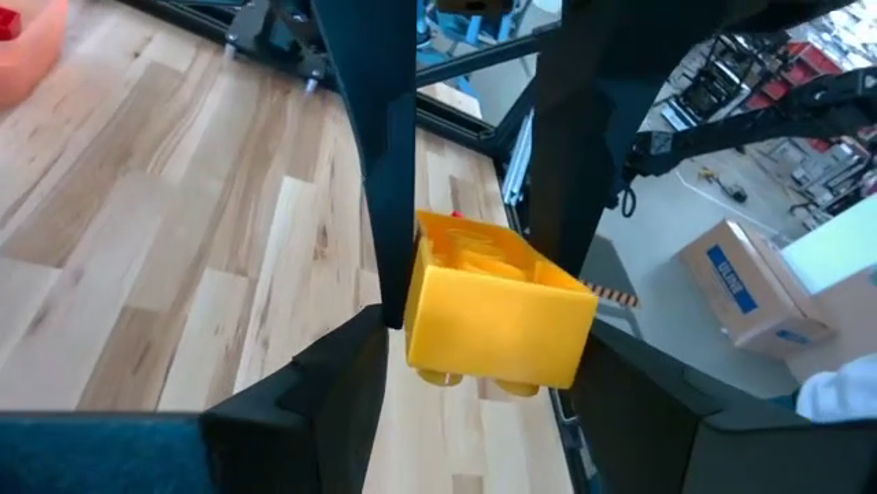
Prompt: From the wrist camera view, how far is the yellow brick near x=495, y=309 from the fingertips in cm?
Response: 3 cm

